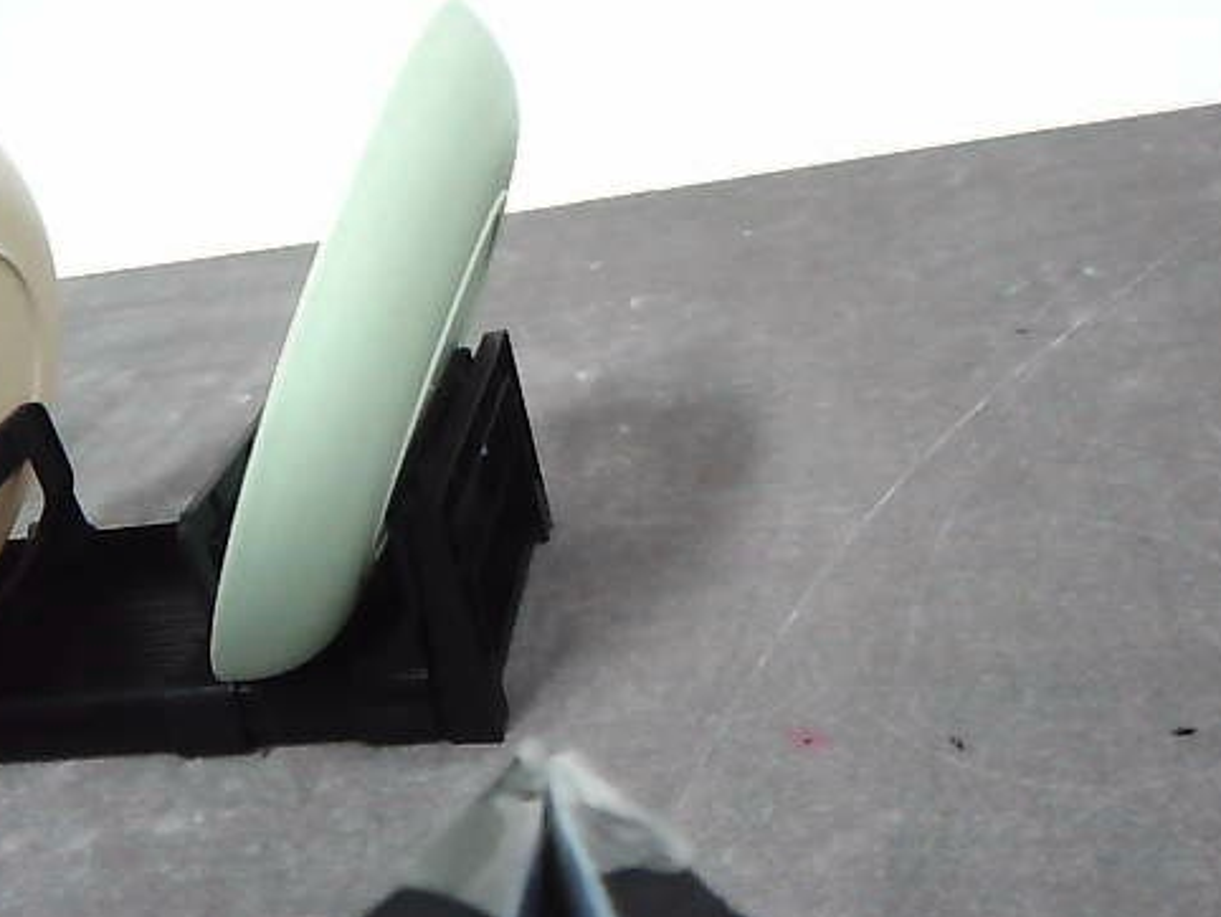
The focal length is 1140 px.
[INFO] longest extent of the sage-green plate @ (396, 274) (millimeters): 172
